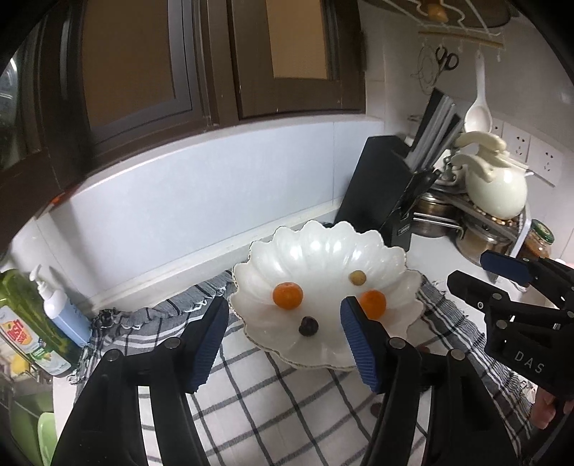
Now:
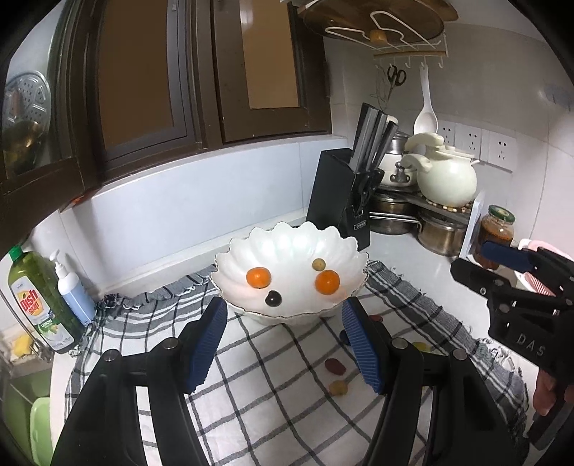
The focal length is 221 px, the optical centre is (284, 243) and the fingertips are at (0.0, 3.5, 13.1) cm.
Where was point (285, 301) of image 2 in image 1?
[322, 329]
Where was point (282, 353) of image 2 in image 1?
[320, 396]
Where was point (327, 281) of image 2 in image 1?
[370, 303]
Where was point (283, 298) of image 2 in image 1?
[320, 325]
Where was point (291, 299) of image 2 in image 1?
[328, 325]
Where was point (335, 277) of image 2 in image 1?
[380, 298]
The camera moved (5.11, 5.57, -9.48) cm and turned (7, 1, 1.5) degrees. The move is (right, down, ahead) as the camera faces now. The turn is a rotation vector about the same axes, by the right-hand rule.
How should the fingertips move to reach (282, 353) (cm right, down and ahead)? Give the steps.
Match in image 1: (320, 396)
Lens distortion: too large to triangulate
Depth ≈ 30.0 cm
Right of the camera ≈ -0.4 cm
Down from the camera ≈ 16.3 cm
Offset = (right, down, depth) - fingertips = (-0.4, 16.3, 30.0) - (0.0, 3.5, 13.1) = (-0.4, 12.8, 16.9) cm
Would closing now pinch that exact spot? no
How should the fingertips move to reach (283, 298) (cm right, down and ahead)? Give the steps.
Match in image 1: (320, 325)
Lens distortion: small
With the camera's turn undone = (320, 325) rotated by (-7, -1, -1.5) degrees = (321, 356)
Shift in y = 356 - 298 = 58 px
Pixels from centre = 356 - 243 = 113 px
Depth = (focal length × move down - pixels from centre × move ahead) / shift = (221 × 5.57 - 113 × (-9.48)) / 58 = (1230.97 - (-1071.24)) / 58 = 2302.21 / 58 = 39.7 cm
Right of the camera = (x - centre x) × depth / focal length = (283 - 284) × 39.7 / 221 = -0.2 cm
Down from the camera = (y - centre y) × depth / focal length = (298 - 243) × 39.7 / 221 = 9.9 cm
Offset = (right, down, depth) - fingertips = (-0.2, 9.9, 39.7) - (0.0, 3.5, 13.1) = (-0.2, 6.4, 26.6) cm
Would closing now pinch that exact spot? no
